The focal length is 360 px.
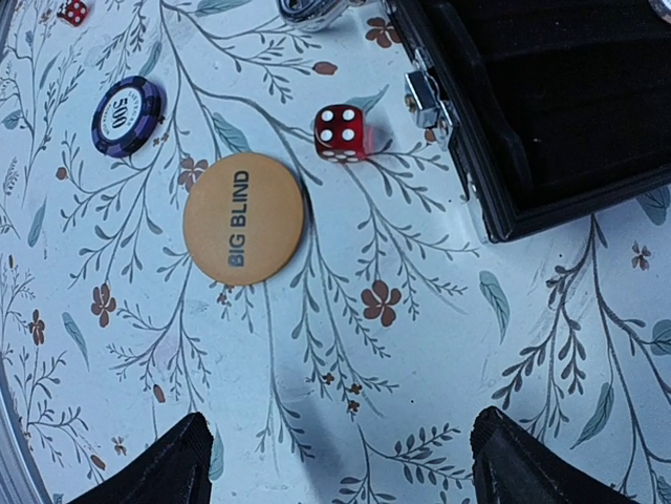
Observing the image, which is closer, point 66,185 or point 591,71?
point 591,71

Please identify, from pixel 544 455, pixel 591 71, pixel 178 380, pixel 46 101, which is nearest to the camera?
pixel 544 455

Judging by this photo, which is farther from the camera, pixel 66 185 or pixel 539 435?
pixel 66 185

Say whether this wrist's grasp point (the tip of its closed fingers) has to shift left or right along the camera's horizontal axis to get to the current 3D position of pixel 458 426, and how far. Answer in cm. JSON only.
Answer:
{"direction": "right", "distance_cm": 4.1}

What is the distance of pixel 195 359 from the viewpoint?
0.419 feet

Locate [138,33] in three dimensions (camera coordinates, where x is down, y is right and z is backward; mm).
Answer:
(-116, -107, -148)

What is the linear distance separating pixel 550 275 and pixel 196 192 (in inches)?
5.22

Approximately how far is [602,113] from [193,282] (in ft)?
0.551

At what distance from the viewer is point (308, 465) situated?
11.7 centimetres

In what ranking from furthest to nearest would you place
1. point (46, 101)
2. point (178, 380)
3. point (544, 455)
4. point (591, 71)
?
1. point (46, 101)
2. point (178, 380)
3. point (591, 71)
4. point (544, 455)

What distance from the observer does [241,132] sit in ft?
0.429

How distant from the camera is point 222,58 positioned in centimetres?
13.6

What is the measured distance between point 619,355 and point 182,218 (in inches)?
6.95

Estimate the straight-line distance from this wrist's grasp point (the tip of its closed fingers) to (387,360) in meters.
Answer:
0.031

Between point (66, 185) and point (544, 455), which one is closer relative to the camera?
point (544, 455)

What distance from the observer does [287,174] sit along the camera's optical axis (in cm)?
12.3

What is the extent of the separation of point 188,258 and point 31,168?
0.137 metres

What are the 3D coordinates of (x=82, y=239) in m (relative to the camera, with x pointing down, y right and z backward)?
(-0.005, -0.123, -0.143)

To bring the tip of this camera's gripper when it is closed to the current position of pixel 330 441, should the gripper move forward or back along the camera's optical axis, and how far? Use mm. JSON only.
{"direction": "forward", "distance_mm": 23}

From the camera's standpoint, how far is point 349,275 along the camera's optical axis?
0.393ft

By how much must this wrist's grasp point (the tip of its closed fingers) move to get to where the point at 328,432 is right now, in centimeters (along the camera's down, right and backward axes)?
(1.3, -0.4, -2.4)

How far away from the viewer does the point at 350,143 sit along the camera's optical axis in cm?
10.8

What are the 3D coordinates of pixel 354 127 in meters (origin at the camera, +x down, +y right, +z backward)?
(-0.038, 0.005, -0.108)

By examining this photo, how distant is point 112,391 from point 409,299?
138 mm

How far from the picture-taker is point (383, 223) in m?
0.119

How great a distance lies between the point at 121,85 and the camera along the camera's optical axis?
5.41 inches

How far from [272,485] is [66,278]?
137 mm
